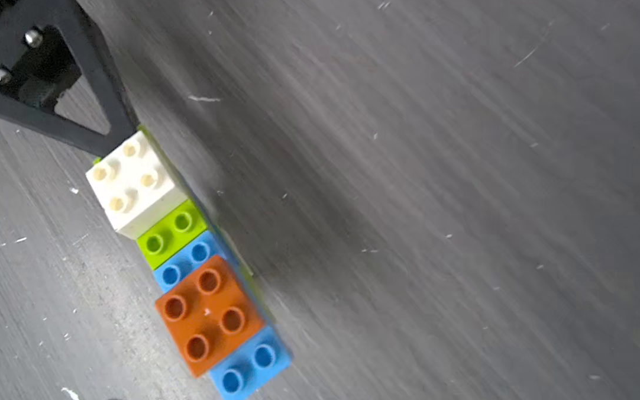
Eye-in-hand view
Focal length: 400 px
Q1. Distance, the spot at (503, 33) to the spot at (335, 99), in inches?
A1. approx. 3.8 inches

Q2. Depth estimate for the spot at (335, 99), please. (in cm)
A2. approx. 25.3 centimeters

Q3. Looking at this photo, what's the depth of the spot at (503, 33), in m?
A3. approx. 0.249 meters

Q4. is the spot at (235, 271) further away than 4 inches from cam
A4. yes

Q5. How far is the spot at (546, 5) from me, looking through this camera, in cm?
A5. approx. 24.9 centimeters

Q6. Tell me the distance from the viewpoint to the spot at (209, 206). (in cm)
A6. approx. 25.3 centimeters

